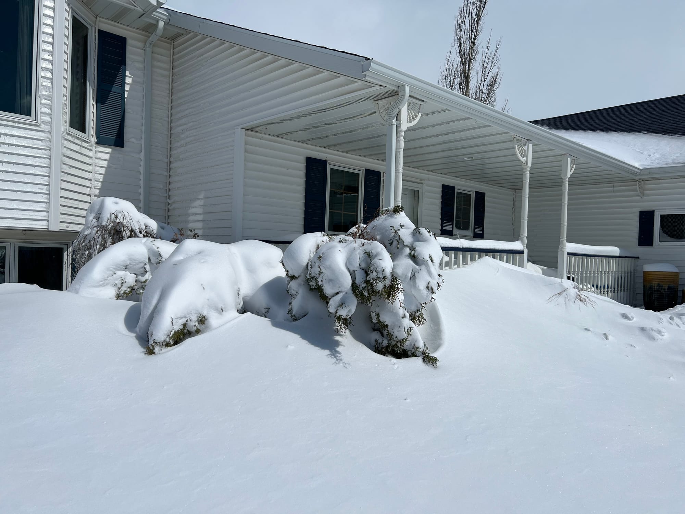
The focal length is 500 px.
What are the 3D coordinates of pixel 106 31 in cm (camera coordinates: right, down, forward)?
(-396, -378, 831)

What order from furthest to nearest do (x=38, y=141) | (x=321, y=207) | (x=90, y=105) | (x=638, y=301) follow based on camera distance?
(x=638, y=301) → (x=321, y=207) → (x=90, y=105) → (x=38, y=141)

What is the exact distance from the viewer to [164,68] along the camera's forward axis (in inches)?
370

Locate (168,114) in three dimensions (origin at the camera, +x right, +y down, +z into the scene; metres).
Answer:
(-3.33, -2.72, 9.49)

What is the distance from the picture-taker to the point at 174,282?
14.2 ft

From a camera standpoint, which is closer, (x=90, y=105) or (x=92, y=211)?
(x=92, y=211)

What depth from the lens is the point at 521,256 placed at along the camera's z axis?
29.7ft

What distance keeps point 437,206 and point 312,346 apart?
8.72m

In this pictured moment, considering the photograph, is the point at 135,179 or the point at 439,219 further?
the point at 439,219

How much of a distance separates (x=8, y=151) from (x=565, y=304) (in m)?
7.86

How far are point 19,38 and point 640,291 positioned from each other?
1297 centimetres

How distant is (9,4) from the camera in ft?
21.0

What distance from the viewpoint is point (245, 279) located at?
4996mm

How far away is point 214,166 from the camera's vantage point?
8.60 metres

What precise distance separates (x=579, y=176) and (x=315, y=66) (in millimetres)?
8387

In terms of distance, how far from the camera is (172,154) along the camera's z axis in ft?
31.0

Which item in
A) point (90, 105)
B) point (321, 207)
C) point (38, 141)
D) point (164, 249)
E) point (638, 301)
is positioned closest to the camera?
point (164, 249)

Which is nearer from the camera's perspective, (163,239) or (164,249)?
(164,249)

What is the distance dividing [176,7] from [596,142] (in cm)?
1084

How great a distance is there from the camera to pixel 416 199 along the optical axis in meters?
12.0

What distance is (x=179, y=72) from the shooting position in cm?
931

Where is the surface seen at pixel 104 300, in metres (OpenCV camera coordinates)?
(-2.29, 0.42, 4.78)

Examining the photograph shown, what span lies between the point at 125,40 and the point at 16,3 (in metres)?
2.20
